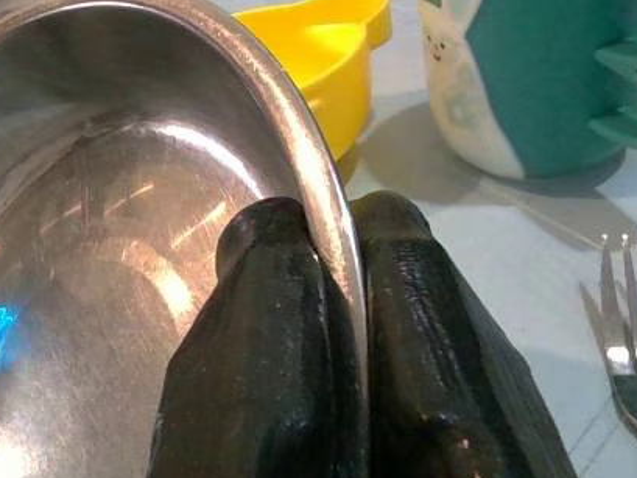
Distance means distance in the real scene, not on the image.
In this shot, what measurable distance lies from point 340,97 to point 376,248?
0.15 metres

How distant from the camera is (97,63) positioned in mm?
136

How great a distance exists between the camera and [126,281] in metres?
0.14

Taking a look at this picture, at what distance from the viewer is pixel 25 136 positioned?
0.16 m

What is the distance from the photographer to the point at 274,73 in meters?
0.09

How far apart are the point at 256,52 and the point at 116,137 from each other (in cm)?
7.1

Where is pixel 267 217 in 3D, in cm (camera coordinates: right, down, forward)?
(-0.7, -0.3, 8.5)

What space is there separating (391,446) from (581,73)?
16.4 centimetres

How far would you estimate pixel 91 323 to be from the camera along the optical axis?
0.471 ft

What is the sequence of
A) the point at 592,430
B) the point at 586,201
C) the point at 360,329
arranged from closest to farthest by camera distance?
the point at 360,329
the point at 592,430
the point at 586,201

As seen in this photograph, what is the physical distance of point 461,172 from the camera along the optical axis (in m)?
0.23

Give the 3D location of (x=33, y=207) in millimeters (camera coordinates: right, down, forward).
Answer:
(-76, -8, 163)

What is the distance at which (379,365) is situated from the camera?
0.07m

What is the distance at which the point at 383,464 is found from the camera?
64 mm

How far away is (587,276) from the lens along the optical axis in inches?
7.32

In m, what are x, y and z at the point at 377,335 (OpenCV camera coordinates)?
(0.006, 0.010, 0.069)

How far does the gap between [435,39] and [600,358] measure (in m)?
0.11

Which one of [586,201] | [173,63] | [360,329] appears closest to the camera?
[360,329]

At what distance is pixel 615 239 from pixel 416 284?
0.481 feet

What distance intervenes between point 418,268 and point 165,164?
8.7cm

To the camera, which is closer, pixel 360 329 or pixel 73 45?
pixel 360 329

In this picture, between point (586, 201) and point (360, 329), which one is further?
point (586, 201)

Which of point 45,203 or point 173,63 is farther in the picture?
point 45,203
